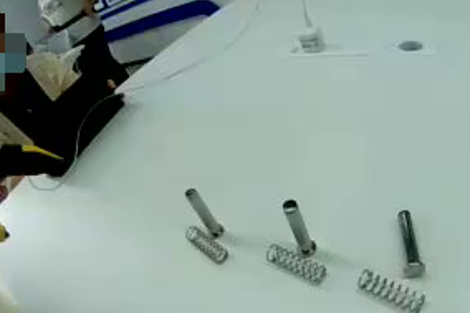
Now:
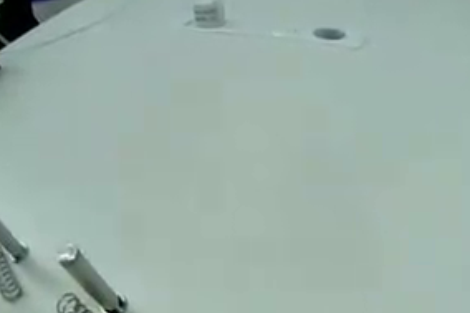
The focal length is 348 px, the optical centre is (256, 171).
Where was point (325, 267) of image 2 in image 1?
[444, 203]
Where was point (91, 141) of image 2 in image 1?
[253, 148]
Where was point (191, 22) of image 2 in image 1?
[296, 50]
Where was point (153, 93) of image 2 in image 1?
[290, 108]
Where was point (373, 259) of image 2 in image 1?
out of view
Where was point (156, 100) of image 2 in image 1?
[295, 113]
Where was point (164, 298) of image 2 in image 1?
[345, 237]
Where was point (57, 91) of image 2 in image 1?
[201, 116]
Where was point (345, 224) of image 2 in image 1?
[451, 176]
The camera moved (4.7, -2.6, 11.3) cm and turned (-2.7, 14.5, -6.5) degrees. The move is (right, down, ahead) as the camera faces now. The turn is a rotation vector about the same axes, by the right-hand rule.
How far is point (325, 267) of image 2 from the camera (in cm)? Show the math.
Match in image 1: (444, 203)
Lens distortion: too large to triangulate
Depth by eye ≈ 19.0 cm
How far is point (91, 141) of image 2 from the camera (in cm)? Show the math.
Match in image 1: (253, 148)
Lens distortion: too large to triangulate
Depth by eye ≈ 29.8 cm
